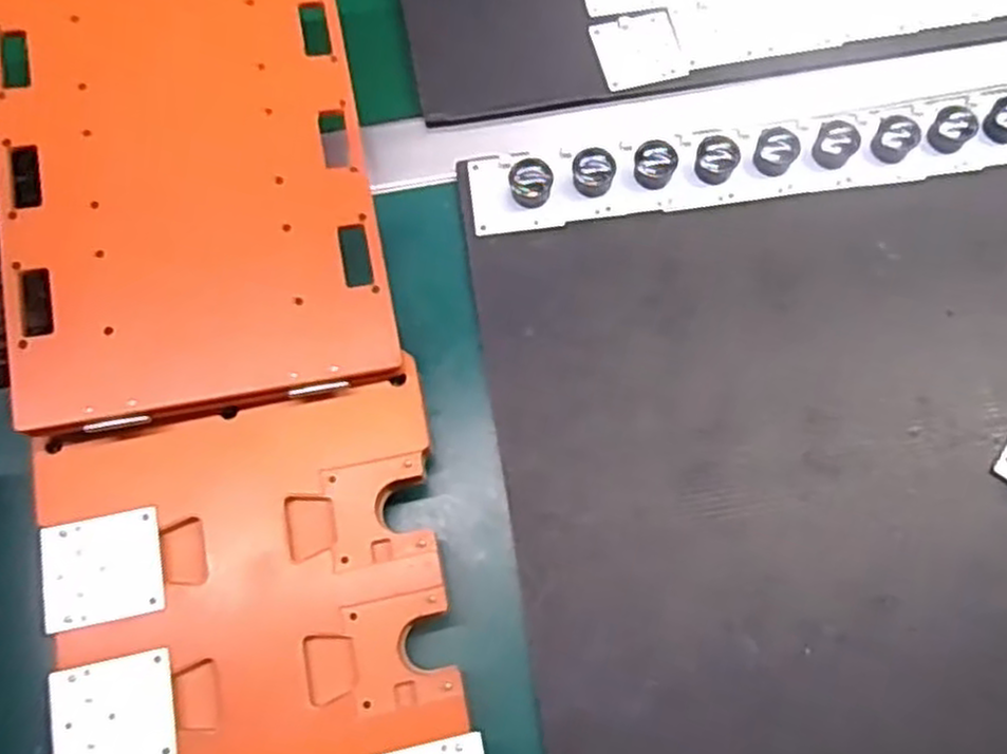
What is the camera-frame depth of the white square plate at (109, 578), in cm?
33.0
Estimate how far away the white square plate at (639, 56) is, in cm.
44.5
